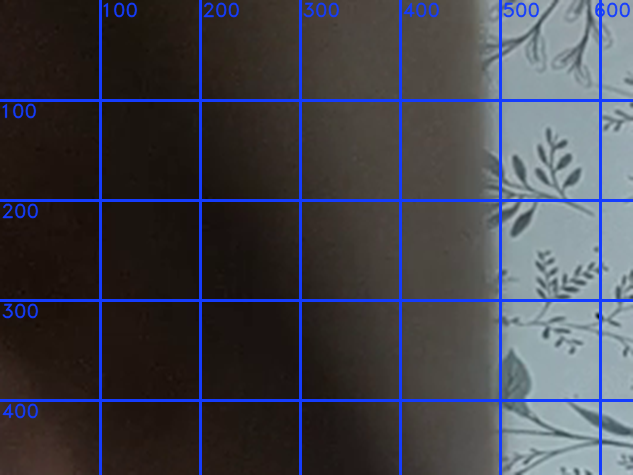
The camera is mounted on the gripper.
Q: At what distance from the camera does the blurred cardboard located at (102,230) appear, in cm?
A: 16.5
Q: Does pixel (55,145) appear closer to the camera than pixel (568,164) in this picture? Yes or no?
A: Yes.
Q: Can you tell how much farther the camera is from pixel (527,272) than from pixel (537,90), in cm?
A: 4.2
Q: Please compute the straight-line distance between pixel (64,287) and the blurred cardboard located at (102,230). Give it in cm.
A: 1.6
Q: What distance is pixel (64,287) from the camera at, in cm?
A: 16.8
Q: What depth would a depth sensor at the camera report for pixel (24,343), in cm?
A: 17.2
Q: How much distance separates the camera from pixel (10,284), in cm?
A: 16.7
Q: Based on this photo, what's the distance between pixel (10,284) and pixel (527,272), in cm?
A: 21.3
